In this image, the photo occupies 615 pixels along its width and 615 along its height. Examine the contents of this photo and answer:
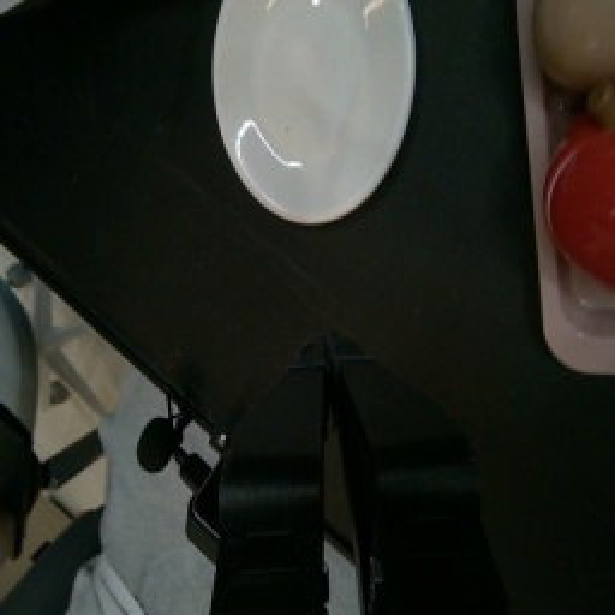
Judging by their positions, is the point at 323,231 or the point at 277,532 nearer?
the point at 277,532

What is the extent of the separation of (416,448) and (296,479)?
2.4cm

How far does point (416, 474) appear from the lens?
7.2 cm

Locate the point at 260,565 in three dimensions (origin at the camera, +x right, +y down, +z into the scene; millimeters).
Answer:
(-9, 36, 69)

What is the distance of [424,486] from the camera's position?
7.1 centimetres

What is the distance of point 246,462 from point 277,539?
0.040 ft

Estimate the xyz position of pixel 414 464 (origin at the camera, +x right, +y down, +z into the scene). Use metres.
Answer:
(0.020, 0.023, 0.073)

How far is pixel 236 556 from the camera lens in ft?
0.229

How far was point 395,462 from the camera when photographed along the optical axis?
7.3 centimetres

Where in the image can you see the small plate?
[313,102]

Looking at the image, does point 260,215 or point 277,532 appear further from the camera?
point 260,215

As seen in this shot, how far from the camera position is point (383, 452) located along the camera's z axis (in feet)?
0.247

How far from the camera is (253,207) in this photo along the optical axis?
21.3 cm

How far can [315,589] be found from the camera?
66 mm

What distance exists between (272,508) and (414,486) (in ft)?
0.089

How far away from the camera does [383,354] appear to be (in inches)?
7.97
